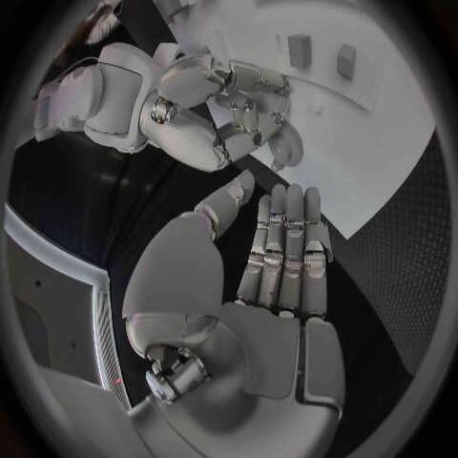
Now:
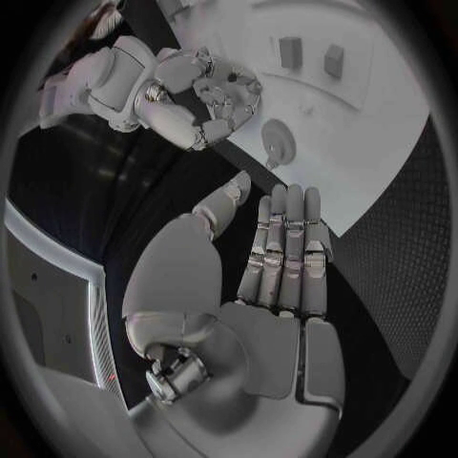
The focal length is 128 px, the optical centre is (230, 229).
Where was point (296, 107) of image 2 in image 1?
[303, 107]
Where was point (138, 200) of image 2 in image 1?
[141, 204]
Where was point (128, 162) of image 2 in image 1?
[130, 166]
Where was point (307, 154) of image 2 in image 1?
[315, 155]
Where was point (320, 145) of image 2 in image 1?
[328, 146]
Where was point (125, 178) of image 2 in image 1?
[127, 183]
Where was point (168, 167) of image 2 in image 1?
[170, 170]
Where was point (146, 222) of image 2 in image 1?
[149, 226]
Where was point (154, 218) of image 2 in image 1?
[157, 221]
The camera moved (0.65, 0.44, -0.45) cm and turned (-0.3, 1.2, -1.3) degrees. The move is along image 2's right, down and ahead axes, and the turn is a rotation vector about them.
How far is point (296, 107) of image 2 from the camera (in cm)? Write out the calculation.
In image 1: (303, 107)
Lens distortion: too large to triangulate
Depth ≈ 10.6 cm
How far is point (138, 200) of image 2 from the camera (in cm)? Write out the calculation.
In image 1: (141, 204)
Lens distortion: too large to triangulate
Depth ≈ 102.8 cm
